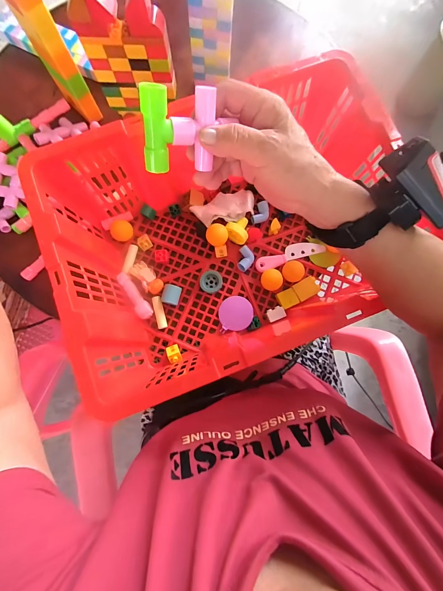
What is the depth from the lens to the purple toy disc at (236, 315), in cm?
45.0
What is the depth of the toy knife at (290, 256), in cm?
46.9
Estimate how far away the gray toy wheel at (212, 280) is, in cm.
45.7
